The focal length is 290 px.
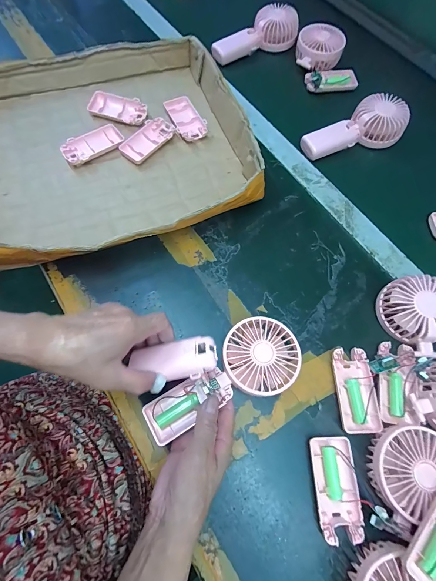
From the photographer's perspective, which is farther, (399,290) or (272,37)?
(272,37)

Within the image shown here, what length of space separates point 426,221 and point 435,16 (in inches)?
37.65

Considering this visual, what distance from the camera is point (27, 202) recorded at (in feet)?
1.428

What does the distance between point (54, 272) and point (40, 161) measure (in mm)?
205

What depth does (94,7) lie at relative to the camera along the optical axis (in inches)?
26.95

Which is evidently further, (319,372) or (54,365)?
(319,372)

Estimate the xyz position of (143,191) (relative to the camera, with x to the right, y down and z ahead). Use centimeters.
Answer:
(-11.5, -15.3, 44.9)

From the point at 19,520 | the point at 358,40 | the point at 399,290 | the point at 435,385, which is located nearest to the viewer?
the point at 19,520

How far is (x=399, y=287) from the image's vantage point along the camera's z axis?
368mm

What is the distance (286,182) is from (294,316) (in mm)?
222

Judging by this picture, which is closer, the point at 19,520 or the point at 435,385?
the point at 19,520

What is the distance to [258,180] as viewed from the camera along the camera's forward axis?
1.321 feet

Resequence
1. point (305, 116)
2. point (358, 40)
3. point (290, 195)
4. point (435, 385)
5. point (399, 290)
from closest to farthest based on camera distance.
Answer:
point (435, 385) < point (399, 290) < point (290, 195) < point (305, 116) < point (358, 40)

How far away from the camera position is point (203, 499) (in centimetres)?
24.7

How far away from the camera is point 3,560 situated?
185mm

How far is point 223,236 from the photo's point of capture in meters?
0.428

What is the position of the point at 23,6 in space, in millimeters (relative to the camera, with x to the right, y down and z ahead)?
(-435, -637, 653)

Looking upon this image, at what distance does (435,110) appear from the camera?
0.552 meters

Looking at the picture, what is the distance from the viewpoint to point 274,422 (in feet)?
1.103

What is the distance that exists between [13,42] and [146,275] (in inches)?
25.27

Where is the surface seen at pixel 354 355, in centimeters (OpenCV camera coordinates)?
(17.0, 8.0, 36.2)

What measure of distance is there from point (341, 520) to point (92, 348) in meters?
0.305

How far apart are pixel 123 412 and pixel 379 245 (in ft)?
1.354
